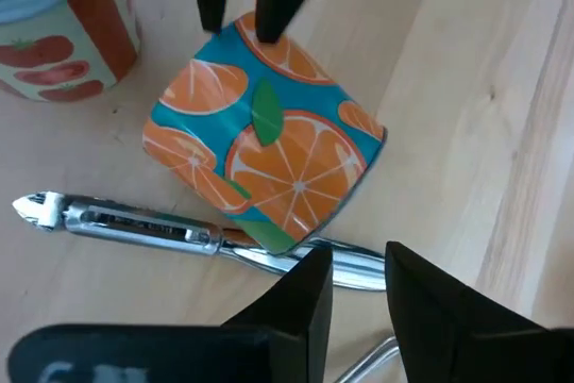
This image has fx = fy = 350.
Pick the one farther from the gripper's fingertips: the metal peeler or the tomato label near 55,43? the tomato label
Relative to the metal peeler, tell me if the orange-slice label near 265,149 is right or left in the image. right
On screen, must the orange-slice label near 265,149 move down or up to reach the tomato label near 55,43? up
